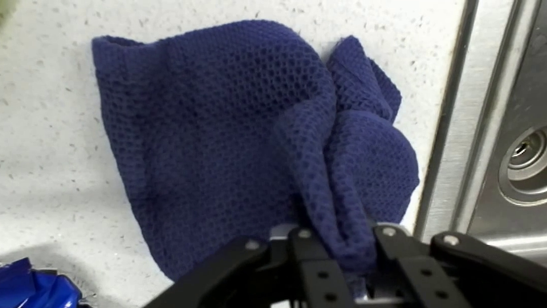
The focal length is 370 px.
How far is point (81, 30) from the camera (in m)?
0.199
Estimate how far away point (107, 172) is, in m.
0.240
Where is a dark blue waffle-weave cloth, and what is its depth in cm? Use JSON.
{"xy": [246, 124], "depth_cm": 19.3}
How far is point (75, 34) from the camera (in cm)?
20.0
